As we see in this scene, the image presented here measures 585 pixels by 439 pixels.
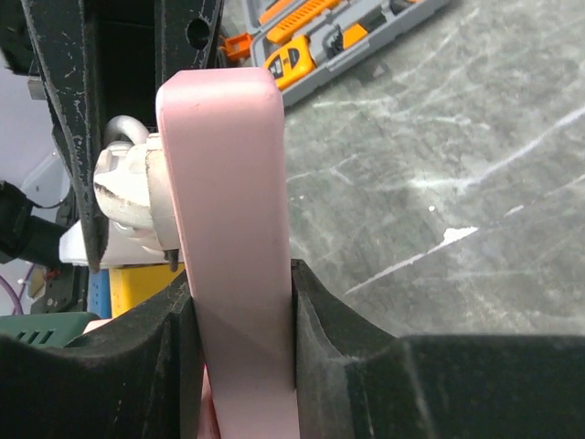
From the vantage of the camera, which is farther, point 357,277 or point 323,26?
point 323,26

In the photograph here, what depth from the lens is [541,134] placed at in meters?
0.268

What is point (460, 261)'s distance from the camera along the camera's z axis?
0.868 ft

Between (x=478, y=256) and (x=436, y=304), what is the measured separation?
40 millimetres

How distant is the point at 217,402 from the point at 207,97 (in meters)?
0.089

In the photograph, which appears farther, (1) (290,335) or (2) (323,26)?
(2) (323,26)

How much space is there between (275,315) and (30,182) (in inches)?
33.31

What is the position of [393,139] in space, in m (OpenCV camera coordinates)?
(0.082, -0.066, 0.330)

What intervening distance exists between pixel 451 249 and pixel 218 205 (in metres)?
0.215

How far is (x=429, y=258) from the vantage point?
0.276m

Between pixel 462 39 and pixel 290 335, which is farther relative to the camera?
pixel 462 39

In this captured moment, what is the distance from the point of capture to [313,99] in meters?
0.402

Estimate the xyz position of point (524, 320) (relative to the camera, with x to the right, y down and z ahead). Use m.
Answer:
(0.131, 0.057, 0.232)

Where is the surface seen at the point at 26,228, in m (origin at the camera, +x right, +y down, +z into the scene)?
(-0.350, 0.012, 0.498)

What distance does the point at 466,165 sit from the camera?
288 millimetres

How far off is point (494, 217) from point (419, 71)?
0.489 ft

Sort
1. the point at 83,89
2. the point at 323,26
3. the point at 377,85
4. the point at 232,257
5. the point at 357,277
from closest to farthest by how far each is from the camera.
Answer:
the point at 232,257, the point at 83,89, the point at 357,277, the point at 377,85, the point at 323,26

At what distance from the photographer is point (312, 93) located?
1.334ft

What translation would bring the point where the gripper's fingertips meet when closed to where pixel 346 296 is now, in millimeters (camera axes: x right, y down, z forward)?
(55, 39, 149)

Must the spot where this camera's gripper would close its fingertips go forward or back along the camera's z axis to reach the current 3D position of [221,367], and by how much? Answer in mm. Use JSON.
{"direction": "back", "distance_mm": 35}

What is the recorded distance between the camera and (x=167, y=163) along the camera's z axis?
0.297 feet

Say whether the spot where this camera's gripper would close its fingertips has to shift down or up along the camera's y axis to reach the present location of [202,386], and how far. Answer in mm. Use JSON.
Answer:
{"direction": "down", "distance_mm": 34}

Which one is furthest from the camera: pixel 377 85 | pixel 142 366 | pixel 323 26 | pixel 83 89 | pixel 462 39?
pixel 323 26

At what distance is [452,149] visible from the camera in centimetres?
29.8

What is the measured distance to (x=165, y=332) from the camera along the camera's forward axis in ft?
0.265

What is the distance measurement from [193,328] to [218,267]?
20 mm

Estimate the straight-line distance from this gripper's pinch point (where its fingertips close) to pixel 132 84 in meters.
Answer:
0.091
